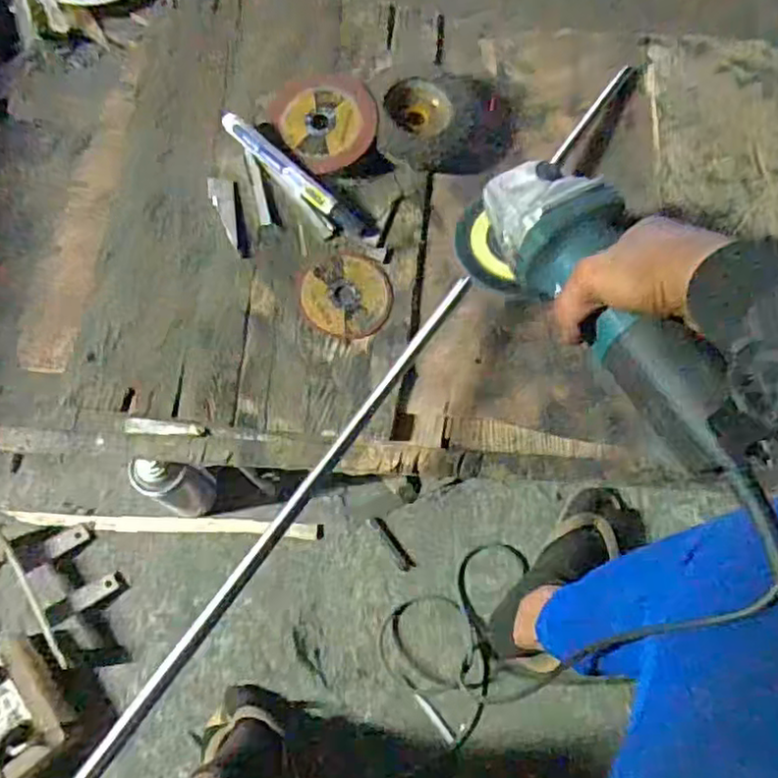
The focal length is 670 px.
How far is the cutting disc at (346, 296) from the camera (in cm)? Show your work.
Edge pixels: (299, 297), (393, 297)
True span ≈ 7.4 cm
Span in the image = 393 − 299 = 94 px
Depth = focal length × true span / span in the image = 670 × 7.4 / 94 = 52.7 cm
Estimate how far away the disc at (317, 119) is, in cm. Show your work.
Edge pixels: (269, 120), (379, 120)
True span ≈ 9.1 cm
Span in the image = 379 − 269 = 110 px
Depth = focal length × true span / span in the image = 670 × 9.1 / 110 = 55.4 cm
